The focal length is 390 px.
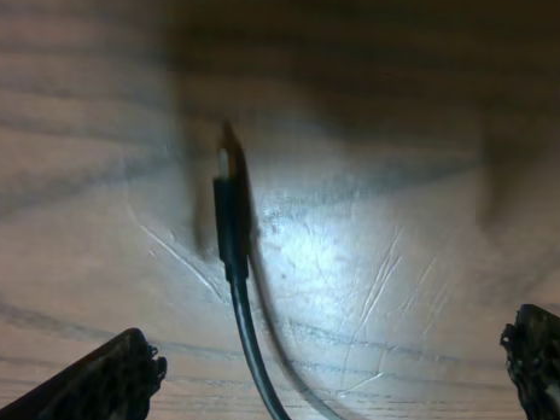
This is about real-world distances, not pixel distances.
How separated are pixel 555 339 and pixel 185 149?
3.84 inches

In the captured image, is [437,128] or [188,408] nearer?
[437,128]

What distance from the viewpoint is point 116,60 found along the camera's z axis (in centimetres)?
10.1

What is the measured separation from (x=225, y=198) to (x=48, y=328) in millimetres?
83

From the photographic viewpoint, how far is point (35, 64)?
103 millimetres

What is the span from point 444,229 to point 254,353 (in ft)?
0.247

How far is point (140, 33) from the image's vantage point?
0.098 m

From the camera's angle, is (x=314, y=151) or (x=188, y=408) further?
(x=188, y=408)

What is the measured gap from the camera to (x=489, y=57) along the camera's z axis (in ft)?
0.300

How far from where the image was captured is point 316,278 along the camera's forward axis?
0.123m

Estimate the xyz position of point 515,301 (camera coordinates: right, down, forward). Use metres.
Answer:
(0.077, 0.030, 0.120)

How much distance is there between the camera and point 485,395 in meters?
0.139

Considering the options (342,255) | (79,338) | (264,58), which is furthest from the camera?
(79,338)

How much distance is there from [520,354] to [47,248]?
0.134 meters

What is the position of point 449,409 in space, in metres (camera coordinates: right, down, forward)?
(0.065, 0.077, 0.144)

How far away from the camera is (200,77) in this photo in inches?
3.98

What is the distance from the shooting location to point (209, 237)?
120 mm

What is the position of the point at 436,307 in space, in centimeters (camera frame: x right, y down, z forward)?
(5.1, 3.2, 12.4)

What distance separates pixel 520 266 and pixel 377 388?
68 mm

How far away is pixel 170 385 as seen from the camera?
14.9cm

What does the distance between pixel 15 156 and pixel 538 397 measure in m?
0.144

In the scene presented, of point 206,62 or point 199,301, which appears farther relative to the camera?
point 199,301

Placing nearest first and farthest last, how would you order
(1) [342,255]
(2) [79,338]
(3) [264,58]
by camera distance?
1. (3) [264,58]
2. (1) [342,255]
3. (2) [79,338]
